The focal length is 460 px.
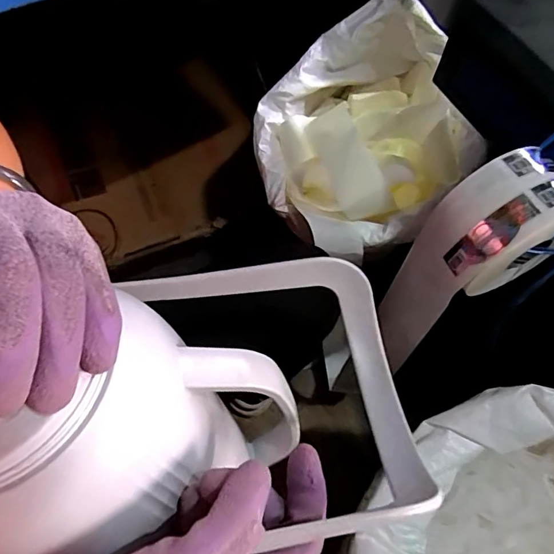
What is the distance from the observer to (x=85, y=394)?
0.646 feet

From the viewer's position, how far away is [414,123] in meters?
0.66

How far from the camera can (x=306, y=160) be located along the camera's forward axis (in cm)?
69.2

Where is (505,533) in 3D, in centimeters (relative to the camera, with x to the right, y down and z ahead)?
(20.7, 23.2, 41.9)

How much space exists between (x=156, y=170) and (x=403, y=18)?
58.3 centimetres

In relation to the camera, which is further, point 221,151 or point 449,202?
point 221,151

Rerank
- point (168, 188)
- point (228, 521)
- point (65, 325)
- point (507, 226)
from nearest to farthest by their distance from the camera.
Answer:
point (65, 325), point (228, 521), point (507, 226), point (168, 188)

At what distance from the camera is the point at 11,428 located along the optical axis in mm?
181

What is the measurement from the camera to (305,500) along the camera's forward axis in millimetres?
245

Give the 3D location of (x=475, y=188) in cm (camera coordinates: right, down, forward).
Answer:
(16.7, -7.4, 38.1)

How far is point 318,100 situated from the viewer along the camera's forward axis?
858 millimetres

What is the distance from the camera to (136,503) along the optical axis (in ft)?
0.71

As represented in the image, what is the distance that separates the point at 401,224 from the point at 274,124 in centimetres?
24.9

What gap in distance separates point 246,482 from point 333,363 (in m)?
0.66

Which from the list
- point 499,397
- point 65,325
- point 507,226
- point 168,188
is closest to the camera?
point 65,325

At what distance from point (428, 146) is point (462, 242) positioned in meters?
0.34

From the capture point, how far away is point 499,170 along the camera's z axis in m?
0.37

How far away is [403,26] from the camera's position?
0.76 m

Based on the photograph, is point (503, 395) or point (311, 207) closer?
point (503, 395)

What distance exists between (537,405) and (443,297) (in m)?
0.13

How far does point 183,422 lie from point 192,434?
0.01 m

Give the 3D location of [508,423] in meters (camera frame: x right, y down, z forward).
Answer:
(0.209, 0.132, 0.415)
